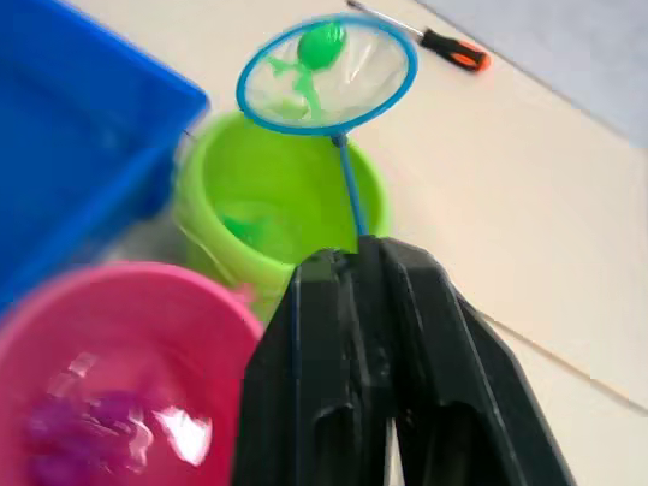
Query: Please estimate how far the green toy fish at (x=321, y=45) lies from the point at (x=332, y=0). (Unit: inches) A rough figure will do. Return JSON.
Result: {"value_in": 16}
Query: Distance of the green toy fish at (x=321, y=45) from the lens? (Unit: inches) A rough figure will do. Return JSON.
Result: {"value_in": 8}
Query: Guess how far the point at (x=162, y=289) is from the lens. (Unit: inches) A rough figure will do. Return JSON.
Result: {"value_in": 8}
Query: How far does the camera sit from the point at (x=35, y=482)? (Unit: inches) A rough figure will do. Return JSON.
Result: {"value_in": 8}
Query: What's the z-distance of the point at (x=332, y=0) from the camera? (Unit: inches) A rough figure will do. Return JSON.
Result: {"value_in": 22}
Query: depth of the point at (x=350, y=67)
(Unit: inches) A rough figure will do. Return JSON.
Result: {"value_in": 8}
